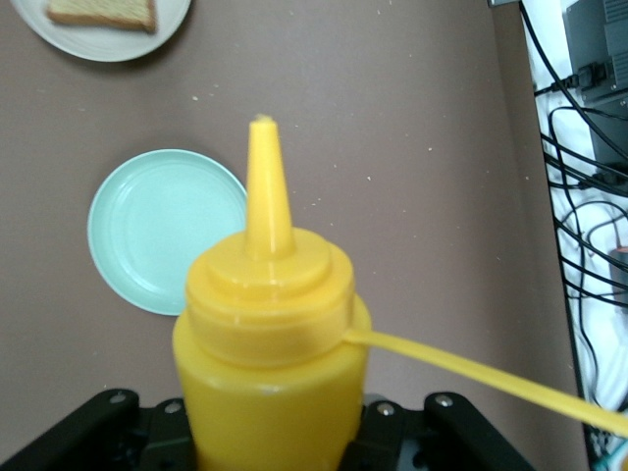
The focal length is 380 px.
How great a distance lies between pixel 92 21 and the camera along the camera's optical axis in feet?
1.396

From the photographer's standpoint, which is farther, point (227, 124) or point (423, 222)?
point (423, 222)

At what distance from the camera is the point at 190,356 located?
83mm

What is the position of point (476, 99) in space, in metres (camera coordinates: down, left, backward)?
(-0.178, -0.206, -0.487)

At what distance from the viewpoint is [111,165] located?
18.06 inches

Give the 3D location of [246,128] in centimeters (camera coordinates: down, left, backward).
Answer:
(-13.5, 8.6, -46.7)

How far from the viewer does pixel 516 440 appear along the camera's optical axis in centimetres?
55.0

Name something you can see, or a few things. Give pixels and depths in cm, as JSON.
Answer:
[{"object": "yellow plastic squeeze bottle", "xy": [267, 377], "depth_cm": 8.2}]

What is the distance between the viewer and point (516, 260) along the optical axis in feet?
1.696

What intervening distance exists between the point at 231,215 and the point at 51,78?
0.262m

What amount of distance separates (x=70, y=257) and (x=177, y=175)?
170 mm

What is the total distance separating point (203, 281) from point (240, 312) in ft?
0.042

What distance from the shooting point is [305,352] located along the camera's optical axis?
0.084 meters

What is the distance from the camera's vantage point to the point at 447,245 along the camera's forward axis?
0.506 meters

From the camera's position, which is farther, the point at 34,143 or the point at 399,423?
the point at 34,143

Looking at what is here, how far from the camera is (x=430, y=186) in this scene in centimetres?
49.5

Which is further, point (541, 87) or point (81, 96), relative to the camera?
point (541, 87)

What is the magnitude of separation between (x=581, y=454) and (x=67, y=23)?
35.16 inches
